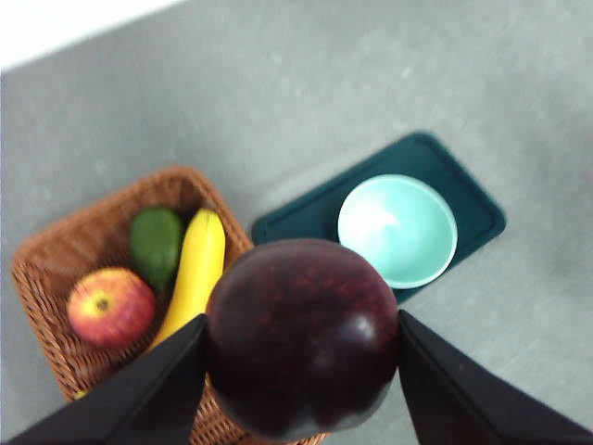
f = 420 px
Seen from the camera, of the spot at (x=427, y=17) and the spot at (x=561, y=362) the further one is the spot at (x=427, y=17).
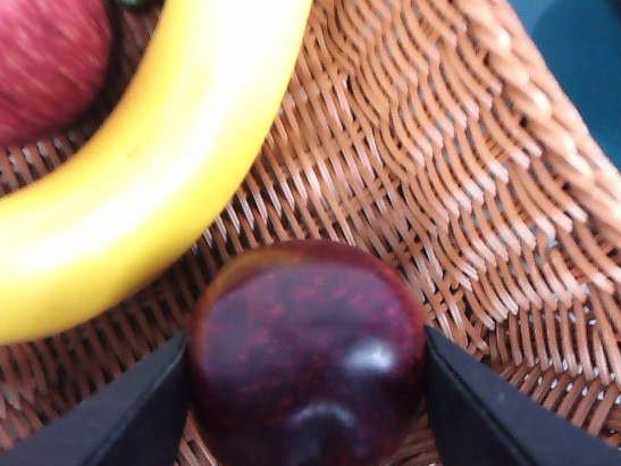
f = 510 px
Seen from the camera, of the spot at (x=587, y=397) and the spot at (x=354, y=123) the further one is the spot at (x=354, y=123).
